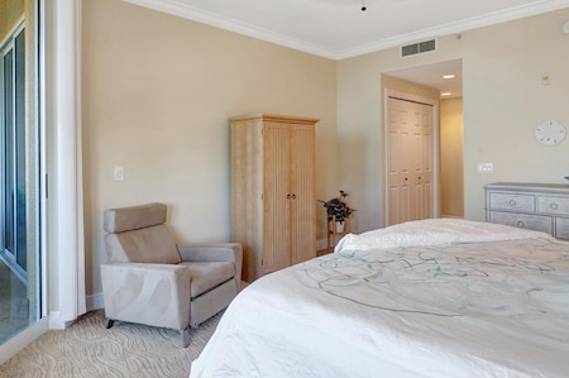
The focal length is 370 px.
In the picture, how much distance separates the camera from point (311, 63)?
16.2 ft

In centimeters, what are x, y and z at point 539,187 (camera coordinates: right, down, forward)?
(221, -2, 327)

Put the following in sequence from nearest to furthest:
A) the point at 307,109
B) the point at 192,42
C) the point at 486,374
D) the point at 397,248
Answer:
the point at 486,374 → the point at 397,248 → the point at 192,42 → the point at 307,109

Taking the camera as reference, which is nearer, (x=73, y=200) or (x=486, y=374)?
(x=486, y=374)

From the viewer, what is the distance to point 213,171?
392 cm

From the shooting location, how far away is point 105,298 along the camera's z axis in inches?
109

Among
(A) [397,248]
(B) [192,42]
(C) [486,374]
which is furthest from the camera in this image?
(B) [192,42]

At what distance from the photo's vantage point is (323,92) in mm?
5108

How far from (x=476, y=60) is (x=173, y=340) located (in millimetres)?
3978

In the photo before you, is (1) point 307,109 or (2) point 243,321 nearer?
(2) point 243,321

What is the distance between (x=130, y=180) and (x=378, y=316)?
2.72 m

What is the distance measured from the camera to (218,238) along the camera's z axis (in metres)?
4.00

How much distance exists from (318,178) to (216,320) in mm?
2495

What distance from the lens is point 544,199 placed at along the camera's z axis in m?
3.24

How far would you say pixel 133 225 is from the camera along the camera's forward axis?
3.04 m

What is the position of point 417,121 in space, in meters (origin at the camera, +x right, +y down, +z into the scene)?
(2.04, -1.04, 5.66)

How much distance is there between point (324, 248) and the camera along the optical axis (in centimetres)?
505

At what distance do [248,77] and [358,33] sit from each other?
1442 mm

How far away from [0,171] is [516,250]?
3205 mm

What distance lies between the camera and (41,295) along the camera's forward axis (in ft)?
9.25

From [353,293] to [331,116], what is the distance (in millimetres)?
4139

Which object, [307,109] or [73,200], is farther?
[307,109]

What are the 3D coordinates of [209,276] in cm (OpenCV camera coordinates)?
(-57, 65, 287)
